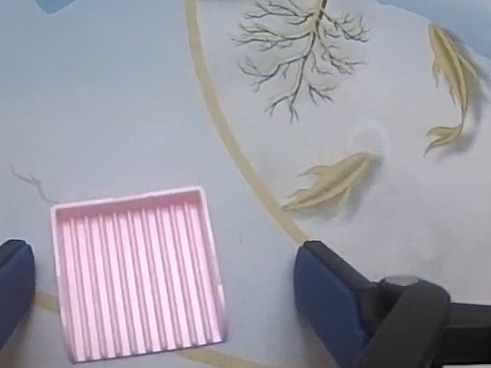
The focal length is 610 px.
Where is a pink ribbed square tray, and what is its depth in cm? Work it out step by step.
Location: (138, 273)
Edge pixels: (56, 285), (217, 264)
Size in pixels = sqrt((217 - 56)^2 + (285 - 264)^2) = 162 px
Physical size: about 4.5 cm
Distance = focal length * physical size / size in pixels = 610 * 4.5 / 162 = 16.9 cm
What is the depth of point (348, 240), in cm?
16.9
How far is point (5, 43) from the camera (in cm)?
19.9
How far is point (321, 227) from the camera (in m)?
0.17
